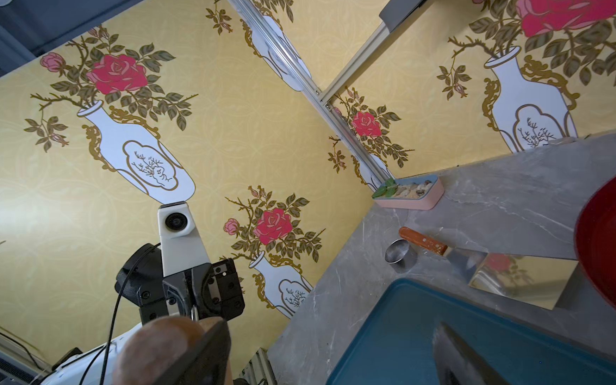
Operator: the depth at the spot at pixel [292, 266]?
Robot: about 823mm
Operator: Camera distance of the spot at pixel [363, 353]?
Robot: about 439mm
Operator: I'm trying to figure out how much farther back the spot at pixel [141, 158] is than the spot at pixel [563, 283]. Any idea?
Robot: about 404mm
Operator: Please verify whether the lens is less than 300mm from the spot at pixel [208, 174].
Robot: nope
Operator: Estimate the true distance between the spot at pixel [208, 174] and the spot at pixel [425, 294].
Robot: about 651mm
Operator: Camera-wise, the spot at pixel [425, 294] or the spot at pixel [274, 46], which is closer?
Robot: the spot at pixel [425, 294]
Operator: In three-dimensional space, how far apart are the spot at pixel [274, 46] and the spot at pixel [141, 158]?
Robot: about 521mm
